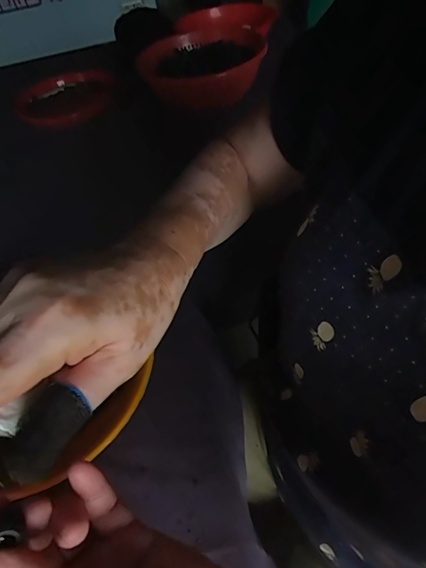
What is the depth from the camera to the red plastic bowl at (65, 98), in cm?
85.8
